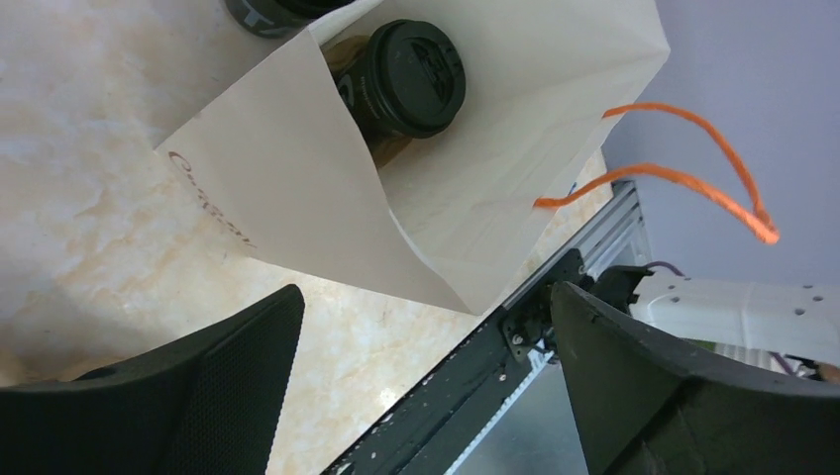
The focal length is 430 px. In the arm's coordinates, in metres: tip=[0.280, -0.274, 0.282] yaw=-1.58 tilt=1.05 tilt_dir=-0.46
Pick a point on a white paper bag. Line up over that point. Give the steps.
White paper bag: pixel (383, 251)
Going straight down, the gripper lands at: (234, 267)
Gap right in the image ≈ -0.004 m
Gap up in the image ≈ 0.015 m
Image right, in the arm's axes = (cos(yaw), sin(yaw)) = (cos(-1.58), sin(-1.58)) = (-0.009, -1.000)
Image up, in the arm's axes = (-sin(yaw), cos(yaw)) = (1.000, -0.009)
Move = gap right × image right + gap up × image up = -0.004 × (-0.009, -1.000) + 0.015 × (1.000, -0.009) = (0.015, 0.004) m
Target = tip + move = (0.280, -0.274) + (0.015, 0.004) = (0.295, -0.270) m
Distance to move = √(0.015² + 0.004²) = 0.016 m
Already lined up (within 0.02 m)? 0.016 < 0.02, so yes
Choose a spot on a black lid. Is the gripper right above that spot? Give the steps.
Black lid: pixel (418, 66)
Going straight down, the gripper lands at: (234, 267)
Gap right in the image ≈ 0.099 m
Gap up in the image ≈ 0.153 m
Image right, in the arm's axes = (cos(yaw), sin(yaw)) = (cos(-1.58), sin(-1.58)) = (-0.009, -1.000)
Image up, in the arm's axes = (-sin(yaw), cos(yaw)) = (1.000, -0.009)
Move = gap right × image right + gap up × image up = 0.099 × (-0.009, -1.000) + 0.153 × (1.000, -0.009) = (0.152, -0.100) m
Target = tip + move = (0.280, -0.274) + (0.152, -0.100) = (0.432, -0.374) m
Distance to move = √(0.152² + (-0.100)²) = 0.182 m
Lined up (within 0.02 m)? 0.182 ≥ 0.02, so no
